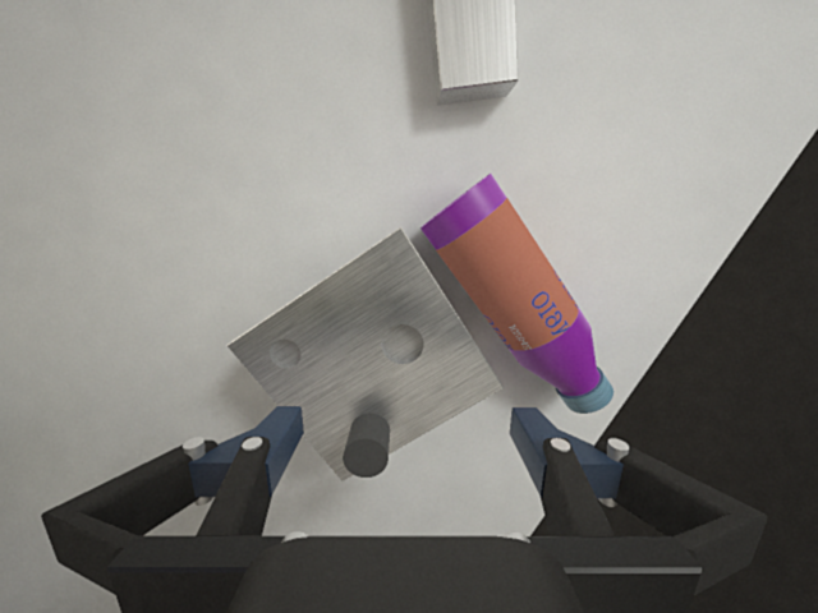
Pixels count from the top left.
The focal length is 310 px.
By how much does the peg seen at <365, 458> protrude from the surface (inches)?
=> approximately 0.7 in
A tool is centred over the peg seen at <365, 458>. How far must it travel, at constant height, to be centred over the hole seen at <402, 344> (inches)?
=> approximately 1.8 in
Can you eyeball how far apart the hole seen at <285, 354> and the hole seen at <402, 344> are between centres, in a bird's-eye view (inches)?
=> approximately 2.1 in
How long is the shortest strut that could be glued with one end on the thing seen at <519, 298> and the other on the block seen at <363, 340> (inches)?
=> approximately 0.3 in
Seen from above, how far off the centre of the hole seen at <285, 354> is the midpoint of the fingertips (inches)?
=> approximately 2.2 in
